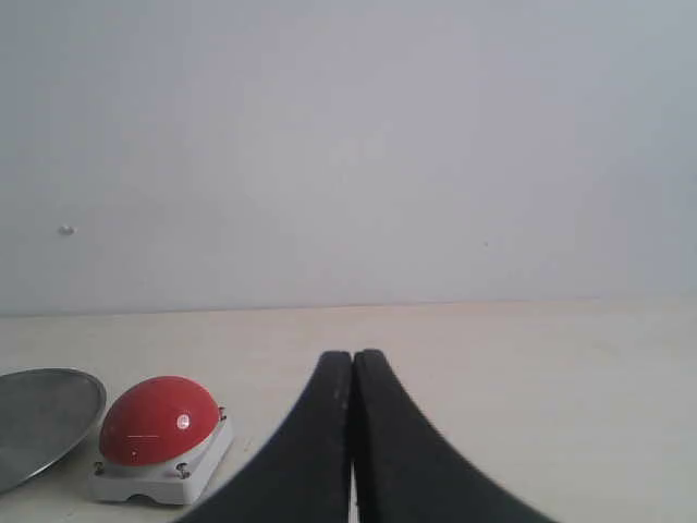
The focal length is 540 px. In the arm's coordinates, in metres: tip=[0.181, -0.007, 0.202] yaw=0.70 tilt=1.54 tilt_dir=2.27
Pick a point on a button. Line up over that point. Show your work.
Button: pixel (160, 420)
Where the gripper would land: below the picture
Gap right in the picture ~ -0.150 m
Gap up in the picture ~ 0.224 m
Picture right, in the arm's axes = (cos(yaw), sin(yaw)) = (cos(0.70), sin(0.70)) = (0.765, 0.644)
Picture up, in the arm's axes = (-sin(yaw), cos(yaw)) = (-0.644, 0.765)
Move = gap right * picture right + gap up * picture up = -0.150 * (0.765, 0.644) + 0.224 * (-0.644, 0.765) = (-0.259, 0.075) m
New position = tip + move = (0.181, -0.007) + (-0.259, 0.075) = (-0.078, 0.068) m
Length of the move = sqrt((-0.259)**2 + 0.075**2) = 0.270 m
Lined up before the move (within 0.02 m)? 0.270 >= 0.02, so no
